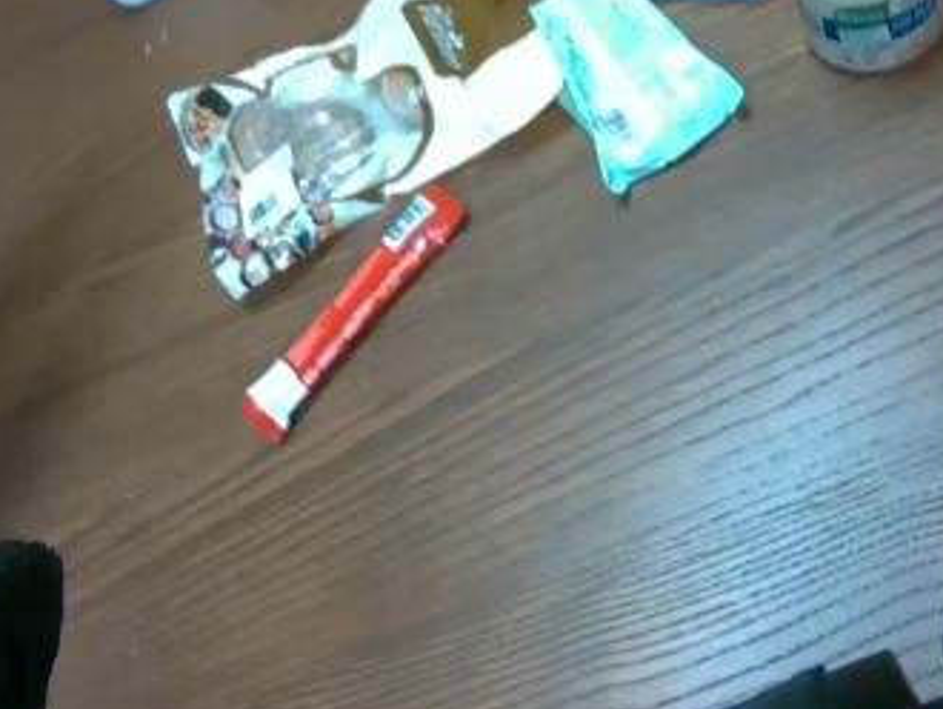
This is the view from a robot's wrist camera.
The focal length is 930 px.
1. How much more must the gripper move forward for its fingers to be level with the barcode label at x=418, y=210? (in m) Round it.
Around 0.39 m.
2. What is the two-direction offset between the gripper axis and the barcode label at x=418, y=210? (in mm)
Left: 52 mm / down: 116 mm.
